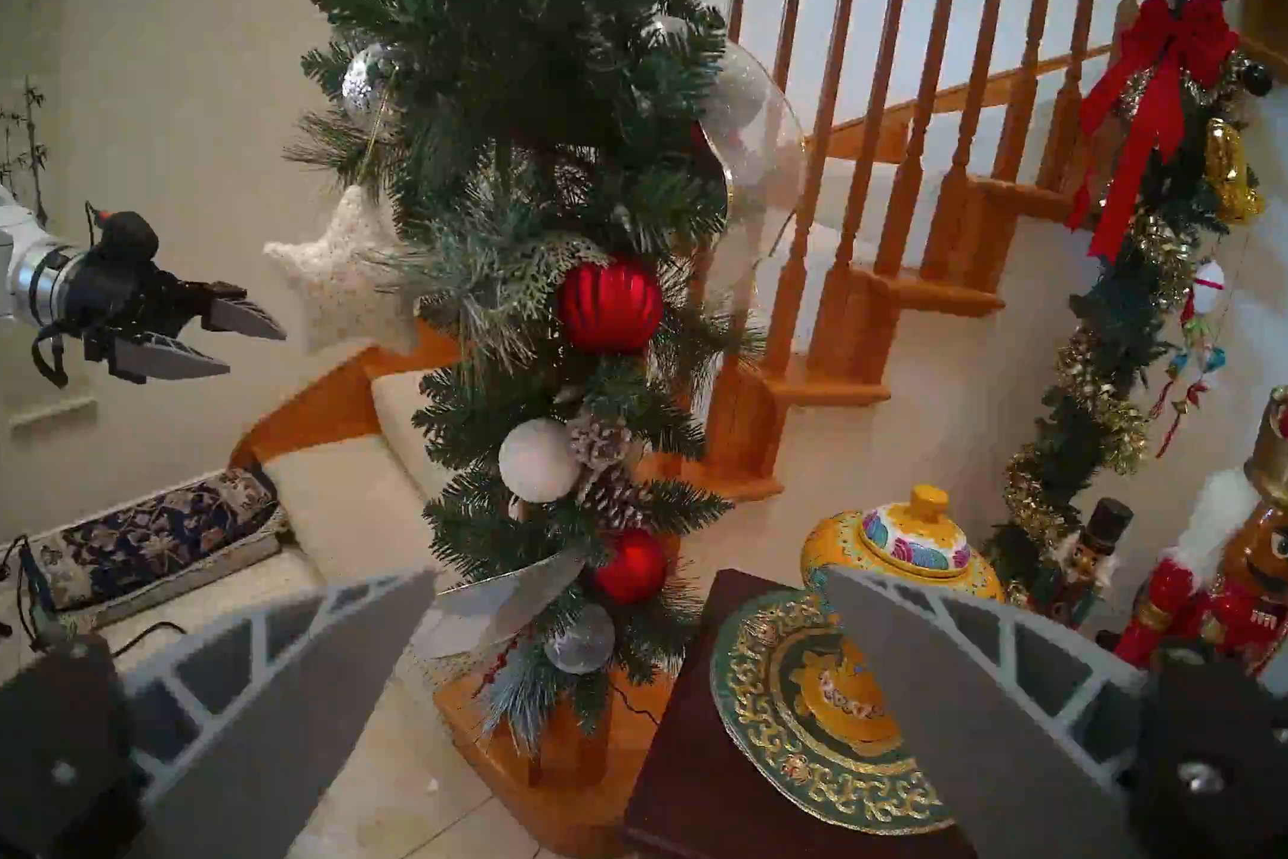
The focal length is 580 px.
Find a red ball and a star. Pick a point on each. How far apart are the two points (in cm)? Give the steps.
Red ball: pixel (608, 306), depth: about 39.3 cm
Star: pixel (348, 277), depth: about 37.9 cm
Offset in the image plane: about 17.6 cm
Depth offset = 39.3 - 37.9 = 1.4 cm
Straight-line distance = sqrt(offset in the image plane^2 + depth offset^2) = sqrt(17.6^2 + 1.4^2) = 17.7 cm
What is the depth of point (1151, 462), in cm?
88.4
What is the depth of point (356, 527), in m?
1.430
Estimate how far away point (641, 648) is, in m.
0.611
